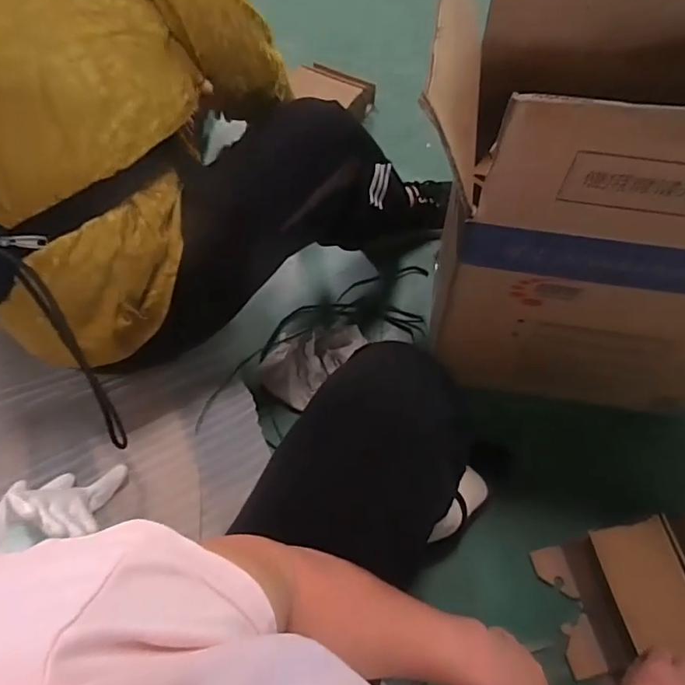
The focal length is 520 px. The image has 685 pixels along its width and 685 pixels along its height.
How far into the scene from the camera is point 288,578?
349mm

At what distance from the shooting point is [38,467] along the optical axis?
711 millimetres

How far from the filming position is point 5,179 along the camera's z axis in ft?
1.64

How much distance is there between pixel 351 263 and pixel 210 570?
0.78 metres

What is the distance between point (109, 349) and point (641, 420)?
74.4 centimetres

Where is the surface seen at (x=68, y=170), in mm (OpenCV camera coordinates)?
(-272, -171, 536)

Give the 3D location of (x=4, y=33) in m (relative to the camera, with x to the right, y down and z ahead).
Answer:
(-0.284, -0.260, 0.458)

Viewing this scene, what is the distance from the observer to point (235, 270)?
0.73 metres

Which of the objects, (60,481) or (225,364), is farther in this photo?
(225,364)

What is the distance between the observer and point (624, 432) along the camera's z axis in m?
0.78

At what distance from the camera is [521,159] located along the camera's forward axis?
0.44 metres

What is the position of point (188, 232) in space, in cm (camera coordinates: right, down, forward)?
(-20.9, -15.0, 72.9)

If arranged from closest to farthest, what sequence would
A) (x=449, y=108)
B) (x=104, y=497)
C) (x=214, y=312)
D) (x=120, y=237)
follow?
(x=449, y=108), (x=120, y=237), (x=104, y=497), (x=214, y=312)

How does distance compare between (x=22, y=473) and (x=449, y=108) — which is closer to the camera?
(x=449, y=108)

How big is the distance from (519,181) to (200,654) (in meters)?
0.43

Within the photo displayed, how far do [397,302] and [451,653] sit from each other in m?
0.67

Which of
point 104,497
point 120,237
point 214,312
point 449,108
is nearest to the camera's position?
point 449,108

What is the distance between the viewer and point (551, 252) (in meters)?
0.55

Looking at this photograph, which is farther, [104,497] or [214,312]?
[214,312]

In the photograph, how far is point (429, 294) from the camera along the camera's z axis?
96.2 centimetres

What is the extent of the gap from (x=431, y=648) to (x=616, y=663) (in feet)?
1.39

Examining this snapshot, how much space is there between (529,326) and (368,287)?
1.114ft

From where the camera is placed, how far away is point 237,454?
27.51 inches
